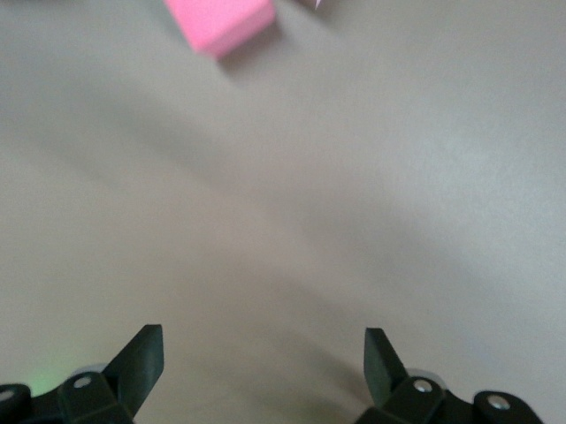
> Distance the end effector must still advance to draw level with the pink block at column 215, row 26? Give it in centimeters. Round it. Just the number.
7
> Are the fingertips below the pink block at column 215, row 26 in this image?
yes
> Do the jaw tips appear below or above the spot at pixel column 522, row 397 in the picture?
above
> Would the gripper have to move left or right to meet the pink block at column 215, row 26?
left
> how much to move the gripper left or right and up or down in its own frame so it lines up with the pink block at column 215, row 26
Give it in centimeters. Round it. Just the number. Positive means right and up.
-4, 18
